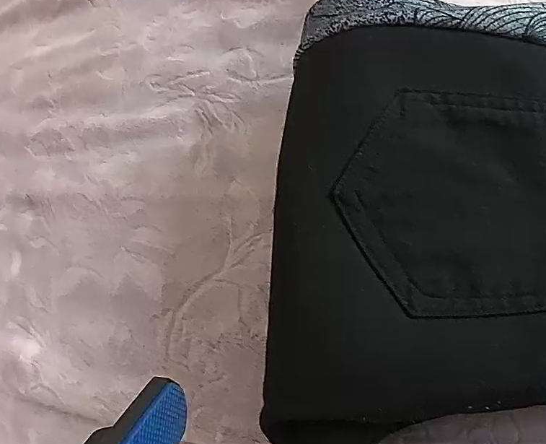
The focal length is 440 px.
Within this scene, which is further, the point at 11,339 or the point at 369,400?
the point at 11,339

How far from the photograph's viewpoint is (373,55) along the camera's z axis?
0.17 meters

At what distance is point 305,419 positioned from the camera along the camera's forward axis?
0.444 feet

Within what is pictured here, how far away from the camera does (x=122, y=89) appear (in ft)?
0.90

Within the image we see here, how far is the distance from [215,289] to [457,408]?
5.03 inches

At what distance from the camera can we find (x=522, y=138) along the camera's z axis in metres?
0.15

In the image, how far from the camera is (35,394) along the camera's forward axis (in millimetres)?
232

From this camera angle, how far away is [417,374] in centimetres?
12.9

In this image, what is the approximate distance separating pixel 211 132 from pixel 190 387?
0.13 meters

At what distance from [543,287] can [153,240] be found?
188 millimetres

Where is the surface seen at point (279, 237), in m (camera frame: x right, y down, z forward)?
(0.002, 0.006, 0.162)

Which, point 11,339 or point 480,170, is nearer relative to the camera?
point 480,170

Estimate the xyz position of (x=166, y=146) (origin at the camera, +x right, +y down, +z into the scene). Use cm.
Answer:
(-6.2, -4.3, 25.0)

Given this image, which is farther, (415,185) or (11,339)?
(11,339)

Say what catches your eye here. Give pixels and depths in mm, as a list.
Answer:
- bed blanket [111, 135]: 267 mm

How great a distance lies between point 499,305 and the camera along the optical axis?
0.430 feet

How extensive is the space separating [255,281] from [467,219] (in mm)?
105

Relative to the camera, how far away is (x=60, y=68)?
30.4cm
